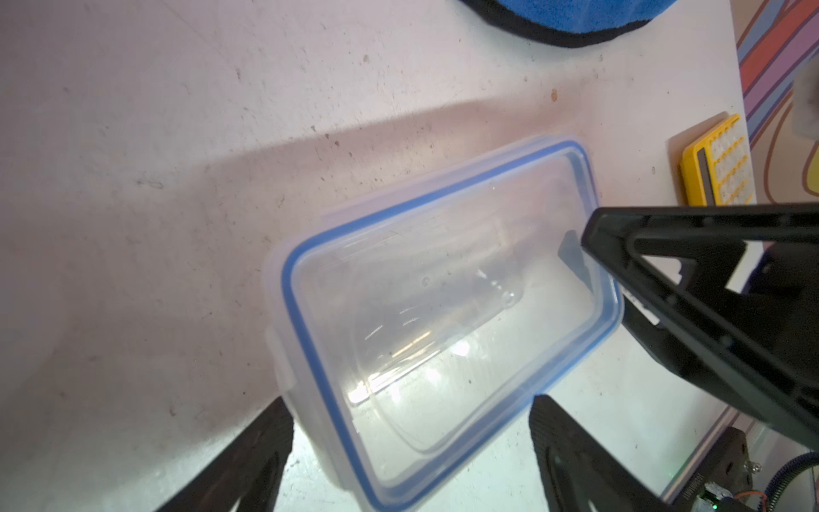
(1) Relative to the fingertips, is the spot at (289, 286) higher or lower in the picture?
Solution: higher
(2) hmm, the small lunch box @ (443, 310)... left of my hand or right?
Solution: right
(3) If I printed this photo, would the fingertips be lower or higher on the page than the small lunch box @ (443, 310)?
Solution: lower
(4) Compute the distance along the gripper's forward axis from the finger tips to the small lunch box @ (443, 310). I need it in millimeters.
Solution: 61
